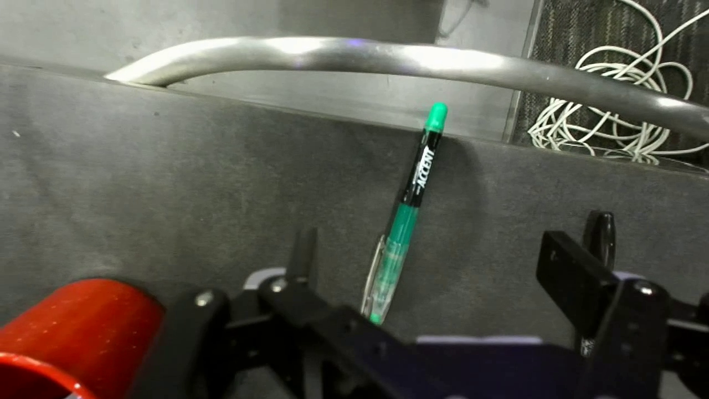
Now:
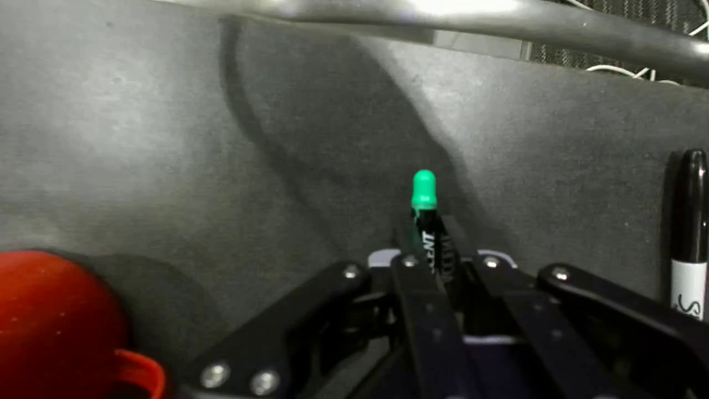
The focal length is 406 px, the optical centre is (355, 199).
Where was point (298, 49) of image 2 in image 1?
[300, 131]
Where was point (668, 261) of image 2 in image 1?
hidden
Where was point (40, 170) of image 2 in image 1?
[107, 220]
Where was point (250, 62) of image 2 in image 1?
[263, 141]
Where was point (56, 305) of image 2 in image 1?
[129, 325]
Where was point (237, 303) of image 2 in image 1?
hidden
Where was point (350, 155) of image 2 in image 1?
[339, 211]
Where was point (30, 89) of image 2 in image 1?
[98, 161]
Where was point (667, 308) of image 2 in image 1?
on the gripper
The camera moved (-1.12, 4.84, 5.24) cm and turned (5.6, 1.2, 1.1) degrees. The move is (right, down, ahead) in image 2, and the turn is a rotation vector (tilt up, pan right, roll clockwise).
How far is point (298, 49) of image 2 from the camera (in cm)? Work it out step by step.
Match in image 1: (300, 131)
Lens distortion: small
Corrected for the turn = (300, 131) rotated by (-5.6, -1.2, -1.1) degrees = (291, 172)
Shift in y = 172 − 49 = 123 px
Pixels from centre = 172 − 199 = -27 px
Depth = (focal length × move down − pixels from centre × move ahead) ÷ shift = (406 × 4.84 − (-27) × 5.24) ÷ 123 = (1965.04 − (-141.48)) ÷ 123 = 2106.52 ÷ 123 = 17.1 cm
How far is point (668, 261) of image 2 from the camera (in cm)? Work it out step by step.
Match in image 1: hidden, so can't triangulate
Estimated depth ≈ 19.0 cm
